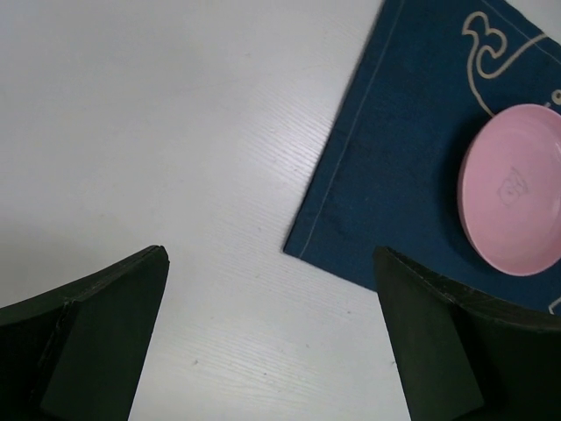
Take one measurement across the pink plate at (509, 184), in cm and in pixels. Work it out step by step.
Real span ≈ 19.1 cm
Edge pixels: (509, 108), (509, 274)
Span in the image = 274 − 108 = 166 px
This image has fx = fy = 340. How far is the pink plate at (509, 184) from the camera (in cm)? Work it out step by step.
Distance = focal length × real span ÷ span in the image = 340 × 19.1 ÷ 166 = 39.1 cm
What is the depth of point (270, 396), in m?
0.349
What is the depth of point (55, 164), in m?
0.277
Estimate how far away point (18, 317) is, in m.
0.072
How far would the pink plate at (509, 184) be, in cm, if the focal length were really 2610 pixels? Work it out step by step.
Distance = focal length × real span ÷ span in the image = 2610 × 19.1 ÷ 166 = 300.3 cm
